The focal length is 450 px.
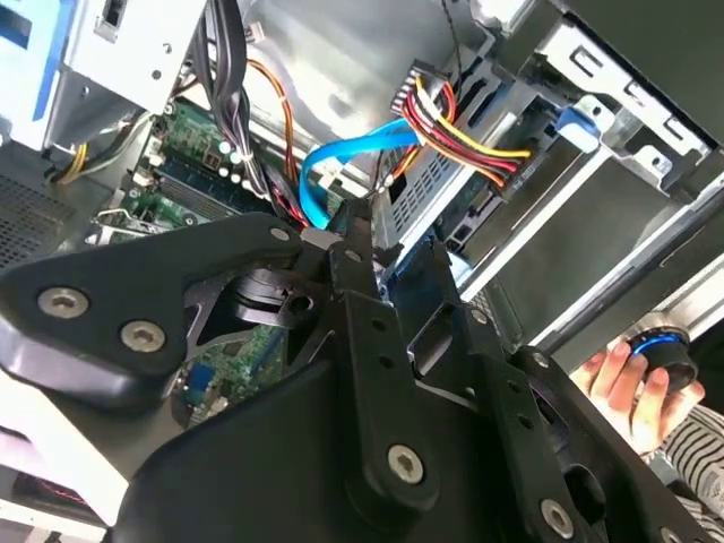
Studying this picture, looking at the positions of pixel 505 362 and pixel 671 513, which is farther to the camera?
pixel 505 362

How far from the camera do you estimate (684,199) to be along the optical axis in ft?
0.574

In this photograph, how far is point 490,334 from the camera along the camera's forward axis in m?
0.116

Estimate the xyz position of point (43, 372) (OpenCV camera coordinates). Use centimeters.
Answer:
(-4.3, 1.4, 6.0)

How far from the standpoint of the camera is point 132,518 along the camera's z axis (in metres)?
0.050

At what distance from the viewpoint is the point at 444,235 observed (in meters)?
0.206

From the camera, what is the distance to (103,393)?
62mm

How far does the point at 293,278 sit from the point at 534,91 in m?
0.132

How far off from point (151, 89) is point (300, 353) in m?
0.114

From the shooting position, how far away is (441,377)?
0.109m

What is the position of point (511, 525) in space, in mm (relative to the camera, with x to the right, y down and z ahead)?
(22, 37, 65)

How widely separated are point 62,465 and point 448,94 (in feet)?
0.685

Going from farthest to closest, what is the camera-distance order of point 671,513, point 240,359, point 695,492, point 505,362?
point 695,492, point 240,359, point 505,362, point 671,513

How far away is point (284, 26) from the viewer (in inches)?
11.36

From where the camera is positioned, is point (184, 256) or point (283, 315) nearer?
point (184, 256)

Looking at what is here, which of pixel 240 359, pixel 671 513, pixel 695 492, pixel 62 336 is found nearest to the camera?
pixel 62 336

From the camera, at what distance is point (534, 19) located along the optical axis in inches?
5.54

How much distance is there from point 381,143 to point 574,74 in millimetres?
95

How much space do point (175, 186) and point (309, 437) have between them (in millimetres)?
275

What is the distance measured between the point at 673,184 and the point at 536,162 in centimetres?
5.8

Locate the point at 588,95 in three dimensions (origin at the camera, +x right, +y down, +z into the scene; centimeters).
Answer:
(8.4, -6.4, 16.3)

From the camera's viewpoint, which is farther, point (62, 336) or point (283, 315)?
point (283, 315)

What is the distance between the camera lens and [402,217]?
23.6 centimetres
